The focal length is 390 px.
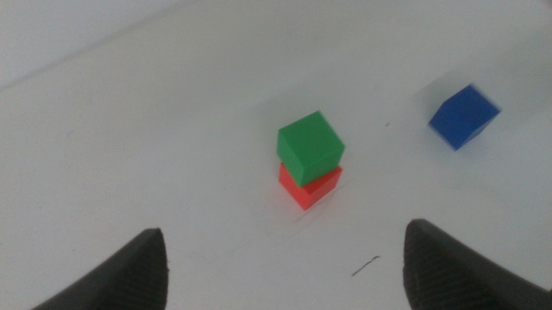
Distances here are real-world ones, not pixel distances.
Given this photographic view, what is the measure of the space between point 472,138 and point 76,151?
510mm

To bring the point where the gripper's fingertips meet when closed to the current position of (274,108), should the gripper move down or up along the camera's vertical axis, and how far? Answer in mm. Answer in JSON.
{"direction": "up", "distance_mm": 97}

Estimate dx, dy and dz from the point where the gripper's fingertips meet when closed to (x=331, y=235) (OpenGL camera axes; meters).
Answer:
(0.055, -0.062, -0.330)

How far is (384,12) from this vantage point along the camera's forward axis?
2.084 feet

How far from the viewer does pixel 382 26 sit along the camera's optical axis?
0.62 meters

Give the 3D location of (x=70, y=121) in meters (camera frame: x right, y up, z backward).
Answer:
(-0.285, 0.048, -0.532)

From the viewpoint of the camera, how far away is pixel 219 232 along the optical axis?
0.45m

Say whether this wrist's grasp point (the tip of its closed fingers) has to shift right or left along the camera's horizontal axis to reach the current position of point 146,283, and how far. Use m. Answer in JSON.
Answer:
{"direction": "left", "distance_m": 0.038}

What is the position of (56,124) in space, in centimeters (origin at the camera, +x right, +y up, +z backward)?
(-30.2, 4.4, -53.0)

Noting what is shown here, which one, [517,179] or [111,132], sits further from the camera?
[111,132]

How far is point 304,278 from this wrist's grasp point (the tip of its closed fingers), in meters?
0.32

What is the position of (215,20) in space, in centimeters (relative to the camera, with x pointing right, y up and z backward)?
(-10.5, 22.2, -63.3)

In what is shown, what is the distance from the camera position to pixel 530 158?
1.630 ft

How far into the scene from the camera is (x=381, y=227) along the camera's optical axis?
453 mm

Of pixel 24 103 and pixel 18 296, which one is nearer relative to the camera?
pixel 18 296

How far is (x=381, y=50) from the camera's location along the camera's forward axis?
0.59 meters

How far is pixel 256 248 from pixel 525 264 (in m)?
0.30

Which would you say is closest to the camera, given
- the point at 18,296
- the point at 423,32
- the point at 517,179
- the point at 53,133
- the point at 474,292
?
the point at 474,292

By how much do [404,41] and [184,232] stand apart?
43.0cm

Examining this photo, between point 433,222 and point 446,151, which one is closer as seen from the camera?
point 433,222

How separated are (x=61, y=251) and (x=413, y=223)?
443mm

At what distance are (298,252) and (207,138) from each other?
0.19 m

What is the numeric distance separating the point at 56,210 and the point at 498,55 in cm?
63.9

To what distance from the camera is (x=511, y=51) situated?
1.919 feet

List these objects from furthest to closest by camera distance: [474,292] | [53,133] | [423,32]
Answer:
[423,32] > [53,133] > [474,292]

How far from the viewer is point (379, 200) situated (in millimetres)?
470

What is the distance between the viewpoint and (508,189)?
1.564 ft
